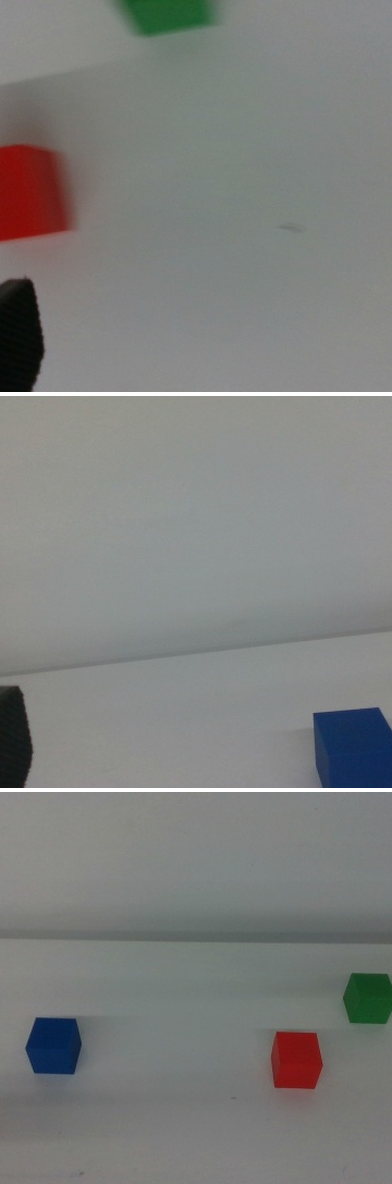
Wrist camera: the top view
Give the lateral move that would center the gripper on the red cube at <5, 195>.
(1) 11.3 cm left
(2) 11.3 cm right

(1)

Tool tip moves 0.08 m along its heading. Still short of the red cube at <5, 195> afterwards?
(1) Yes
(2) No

(1)

